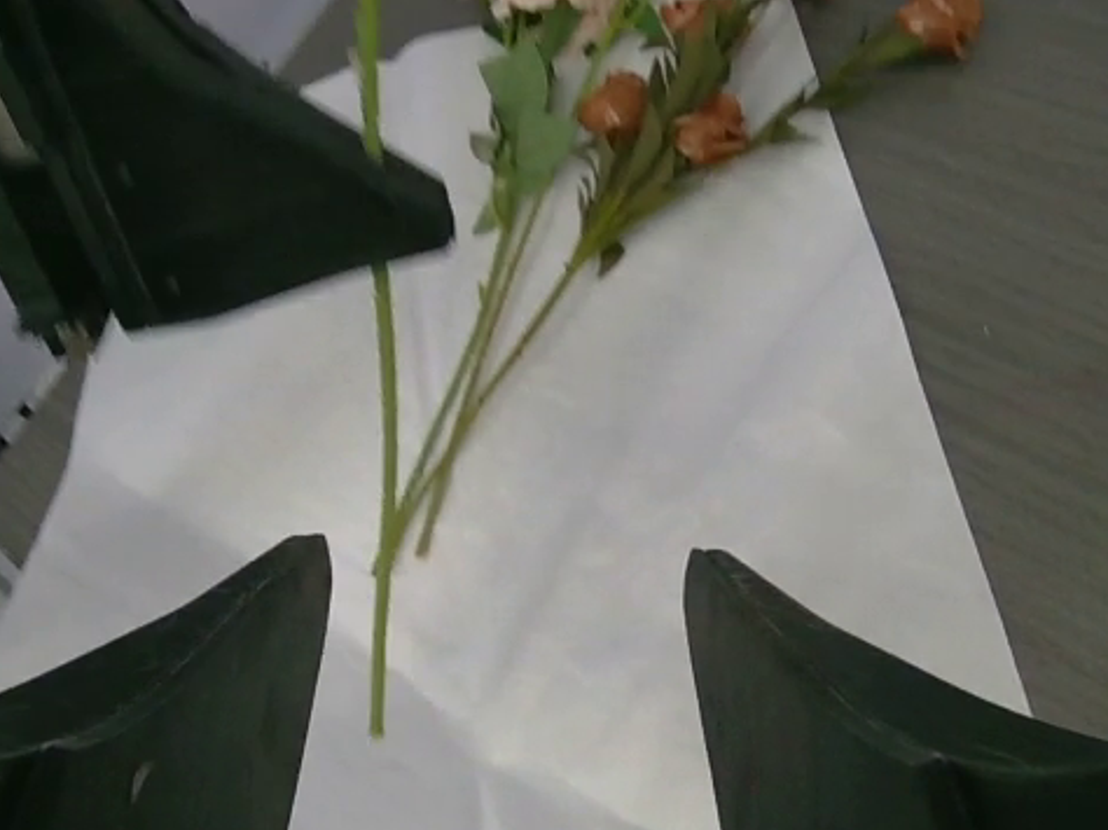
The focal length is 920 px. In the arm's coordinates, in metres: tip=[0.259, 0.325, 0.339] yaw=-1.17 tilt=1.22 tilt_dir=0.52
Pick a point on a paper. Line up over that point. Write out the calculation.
Paper: at (721, 398)
Where the gripper would land: (728, 703)
Gap right in the picture ~ 0.006 m
Gap up in the picture ~ 0.158 m
Picture right, in the arm's axes = (cos(yaw), sin(yaw)) = (cos(-1.17), sin(-1.17)) = (0.390, -0.921)
Picture up, in the arm's axes = (-sin(yaw), cos(yaw)) = (0.921, 0.390)
Move = gap right * picture right + gap up * picture up = 0.006 * (0.390, -0.921) + 0.158 * (0.921, 0.390) = (0.148, 0.056) m
Goal = tip + move = (0.259, 0.325) + (0.148, 0.056) = (0.407, 0.381) m
Distance to move = sqrt(0.148**2 + 0.056**2) = 0.158 m
Lined up before the move (within 0.02 m)? 0.158 >= 0.02, so no
